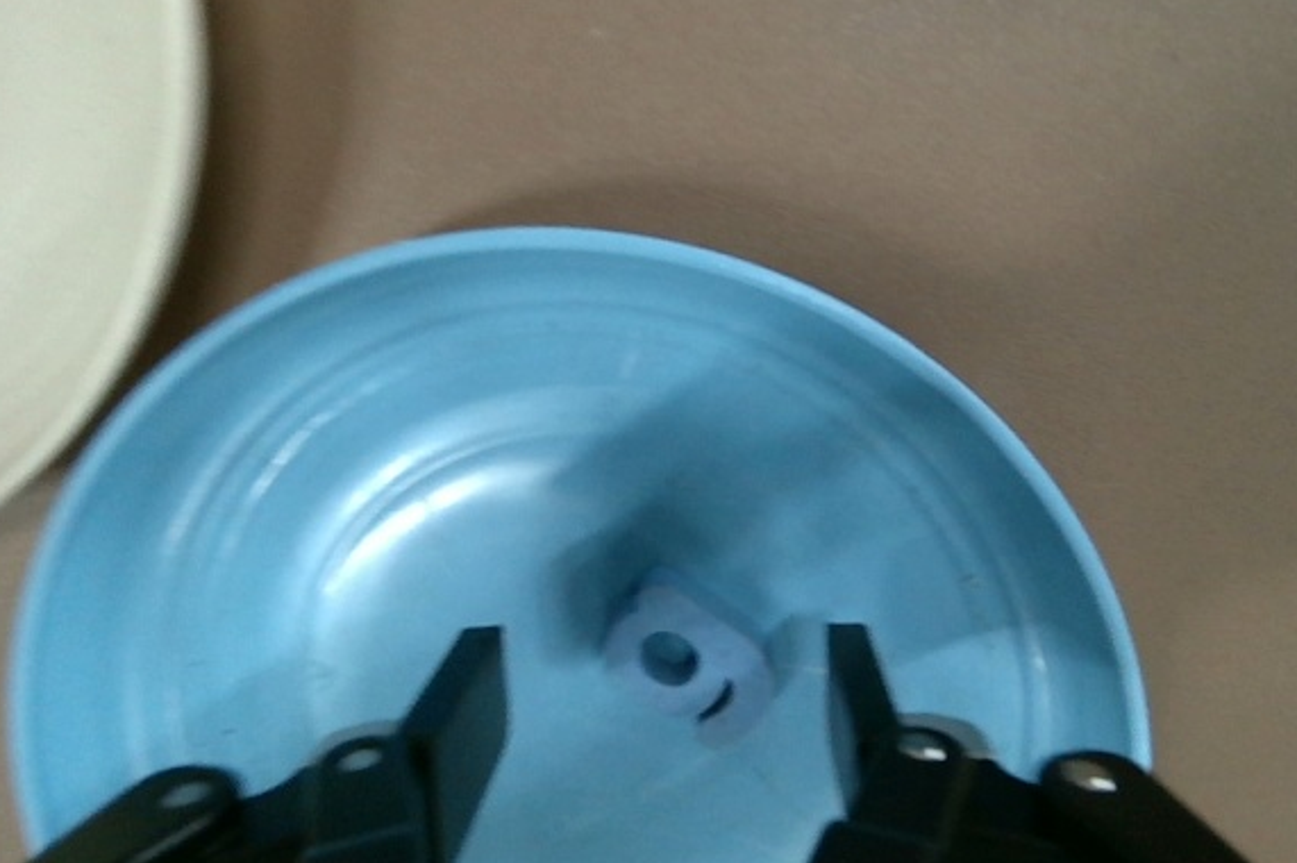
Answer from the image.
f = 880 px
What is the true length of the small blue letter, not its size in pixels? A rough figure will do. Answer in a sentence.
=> The true length of the small blue letter, not its pixel size, is 33 mm.
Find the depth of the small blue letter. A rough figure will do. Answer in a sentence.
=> The small blue letter is at a depth of 167 mm.
